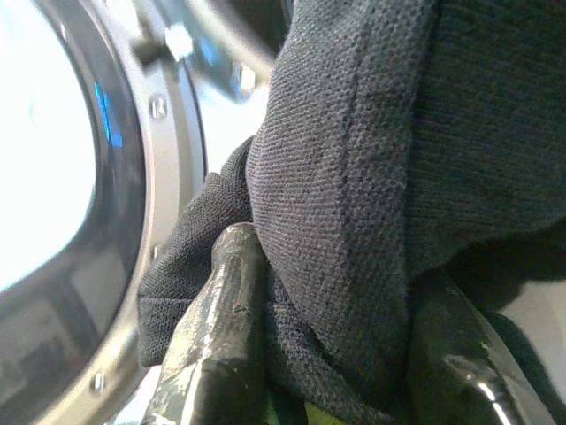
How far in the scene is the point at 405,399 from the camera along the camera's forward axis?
65mm

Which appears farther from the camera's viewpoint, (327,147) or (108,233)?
(108,233)

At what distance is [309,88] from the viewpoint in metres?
0.061

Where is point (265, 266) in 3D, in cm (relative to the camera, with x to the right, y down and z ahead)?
(-0.4, 1.2, 7.7)

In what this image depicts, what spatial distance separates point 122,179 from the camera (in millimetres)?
223

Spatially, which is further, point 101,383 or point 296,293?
point 101,383

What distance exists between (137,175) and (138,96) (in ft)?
0.158

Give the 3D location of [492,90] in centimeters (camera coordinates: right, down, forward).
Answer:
(3.2, -1.9, 5.6)

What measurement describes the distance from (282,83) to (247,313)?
0.042 m

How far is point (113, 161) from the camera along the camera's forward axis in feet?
0.730

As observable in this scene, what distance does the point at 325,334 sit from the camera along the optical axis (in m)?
0.062

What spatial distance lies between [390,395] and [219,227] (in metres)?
0.061

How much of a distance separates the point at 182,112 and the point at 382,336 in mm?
205

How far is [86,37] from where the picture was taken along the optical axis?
214mm

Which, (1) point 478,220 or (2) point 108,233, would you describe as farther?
(2) point 108,233

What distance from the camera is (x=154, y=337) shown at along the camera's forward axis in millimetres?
98

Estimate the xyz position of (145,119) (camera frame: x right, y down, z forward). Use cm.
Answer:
(-8.6, -5.6, 21.9)

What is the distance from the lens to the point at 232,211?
0.103 m

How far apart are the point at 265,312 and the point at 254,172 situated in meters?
0.030

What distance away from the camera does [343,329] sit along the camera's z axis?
6.1cm

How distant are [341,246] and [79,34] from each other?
0.234 m
